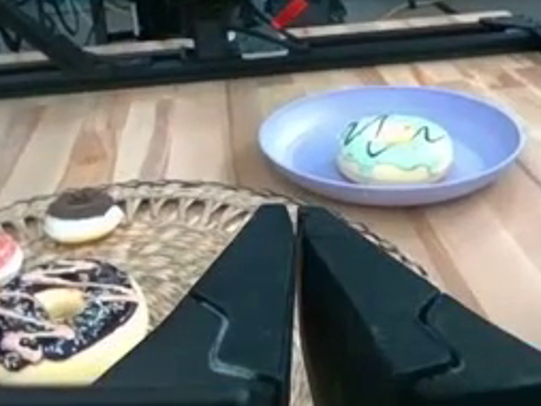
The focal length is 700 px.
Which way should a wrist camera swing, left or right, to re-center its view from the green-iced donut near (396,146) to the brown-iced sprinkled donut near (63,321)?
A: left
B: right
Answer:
A
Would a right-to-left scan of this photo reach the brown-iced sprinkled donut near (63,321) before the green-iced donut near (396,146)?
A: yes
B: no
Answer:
B
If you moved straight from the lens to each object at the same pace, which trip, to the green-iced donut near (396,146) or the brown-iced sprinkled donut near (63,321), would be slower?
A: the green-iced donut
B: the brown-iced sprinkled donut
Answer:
A
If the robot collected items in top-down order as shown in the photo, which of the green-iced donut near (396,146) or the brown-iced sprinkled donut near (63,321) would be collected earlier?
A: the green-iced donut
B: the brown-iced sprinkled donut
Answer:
A
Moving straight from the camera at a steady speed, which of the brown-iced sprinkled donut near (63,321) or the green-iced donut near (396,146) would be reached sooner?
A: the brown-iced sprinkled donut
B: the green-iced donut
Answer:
A
